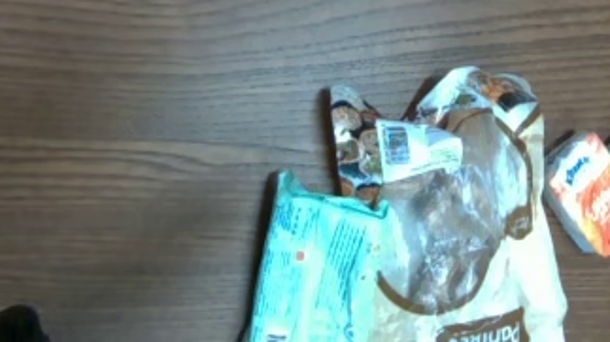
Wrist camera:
Question: Check whether the distance from the camera to the point at 293,6 exceeds 200 mm. True or false?
Answer: true

Question: need distance the point at 233,142 to the point at 491,108
Give it in mm. A rough figure will do. Number only.
Answer: 163

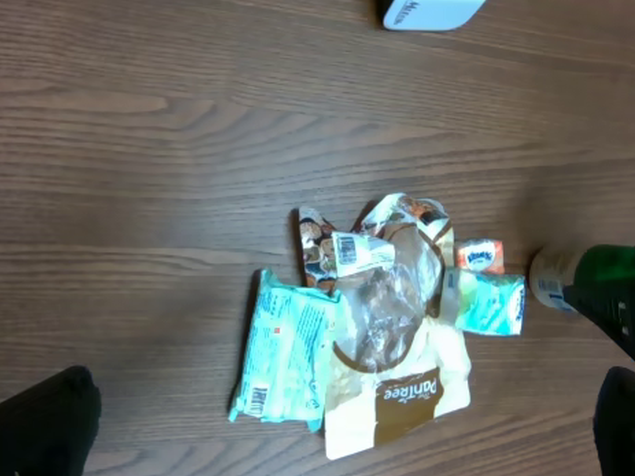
Question: Check whether the distance from the camera to the point at 327,126 exceeds 200 mm. True or false?
Answer: true

Question: need distance the point at 480,423 to the point at 281,325
Give it in mm. A rough figure will do. Number only.
Answer: 236

